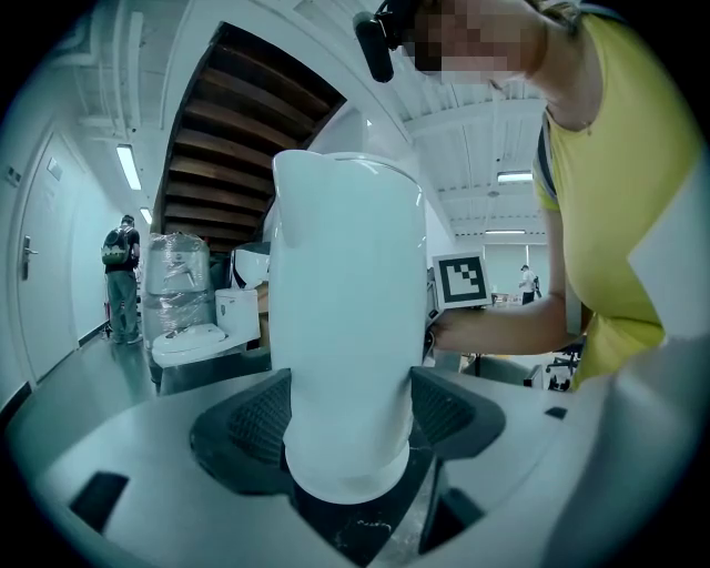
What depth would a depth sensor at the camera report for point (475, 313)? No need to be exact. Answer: The range from the camera to point (475, 313) is 0.2 m.
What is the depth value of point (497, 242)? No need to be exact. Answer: The camera depth at point (497, 242) is 4.6 m.
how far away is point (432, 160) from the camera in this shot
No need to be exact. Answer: Seen from the camera, point (432, 160) lies at a depth of 2.1 m.
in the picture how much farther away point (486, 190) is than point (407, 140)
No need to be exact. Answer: The depth of point (486, 190) exceeds that of point (407, 140) by 0.9 m.
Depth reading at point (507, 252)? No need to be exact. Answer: The z-distance from the camera to point (507, 252) is 4.5 m.
